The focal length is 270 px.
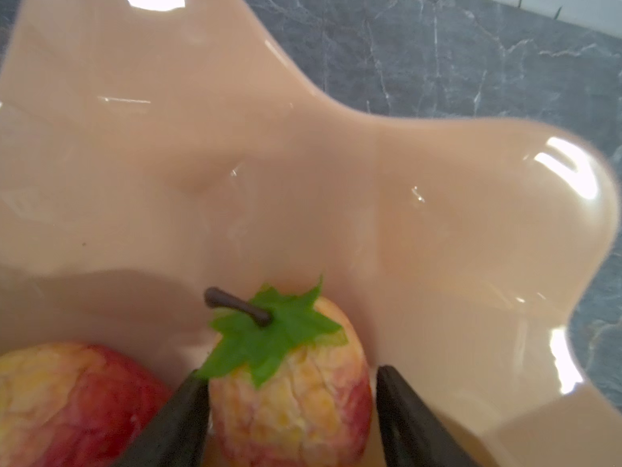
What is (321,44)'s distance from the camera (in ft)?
0.397

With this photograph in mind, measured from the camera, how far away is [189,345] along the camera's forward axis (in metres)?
0.099

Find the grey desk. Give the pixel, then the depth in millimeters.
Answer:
(480, 69), 136 millimeters

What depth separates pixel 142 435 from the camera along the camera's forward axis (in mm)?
61

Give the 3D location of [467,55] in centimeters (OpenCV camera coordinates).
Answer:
(7.4, -7.9, 13.5)

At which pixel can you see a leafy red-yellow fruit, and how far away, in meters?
(294, 414), 0.066 meters

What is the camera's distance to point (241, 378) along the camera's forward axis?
68mm

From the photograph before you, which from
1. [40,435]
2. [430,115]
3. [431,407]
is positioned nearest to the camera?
[40,435]

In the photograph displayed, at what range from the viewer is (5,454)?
0.191 ft

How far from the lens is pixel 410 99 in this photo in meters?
0.129

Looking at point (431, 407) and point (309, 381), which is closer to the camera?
point (309, 381)

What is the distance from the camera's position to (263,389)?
6.7 cm

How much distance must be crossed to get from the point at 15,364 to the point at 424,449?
0.377 ft

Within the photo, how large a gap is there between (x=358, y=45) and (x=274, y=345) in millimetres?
124

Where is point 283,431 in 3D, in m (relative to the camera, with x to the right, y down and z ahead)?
(-0.007, 0.045, 0.066)

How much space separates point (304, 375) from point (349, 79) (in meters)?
0.114

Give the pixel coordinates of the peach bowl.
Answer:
(274, 181)

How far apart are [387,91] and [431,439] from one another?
0.122 meters

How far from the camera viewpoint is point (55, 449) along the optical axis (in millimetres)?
62

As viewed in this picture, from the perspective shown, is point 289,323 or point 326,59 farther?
point 326,59
